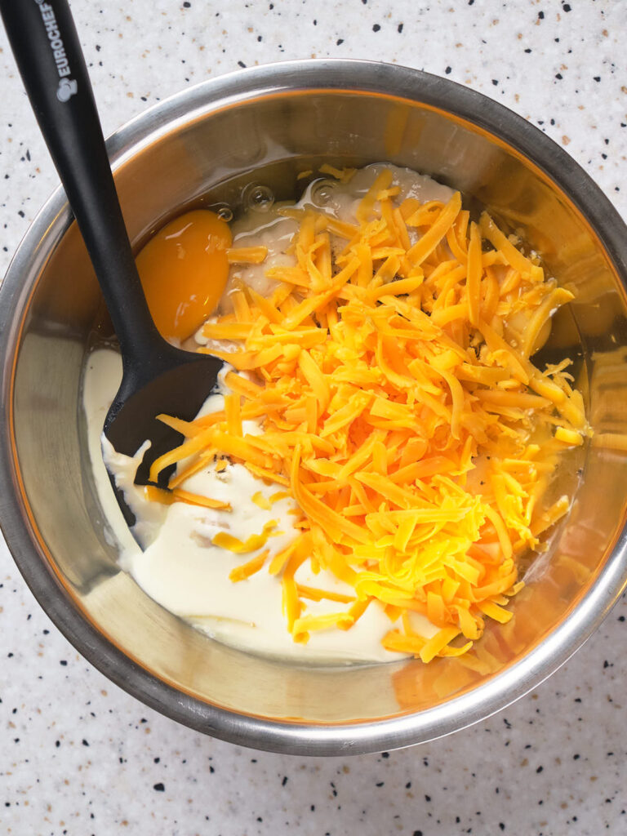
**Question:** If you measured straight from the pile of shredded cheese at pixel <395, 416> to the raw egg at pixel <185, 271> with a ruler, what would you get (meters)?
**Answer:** 0.087

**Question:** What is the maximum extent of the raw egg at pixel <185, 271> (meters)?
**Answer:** 0.044

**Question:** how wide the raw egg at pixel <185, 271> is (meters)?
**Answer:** 0.031

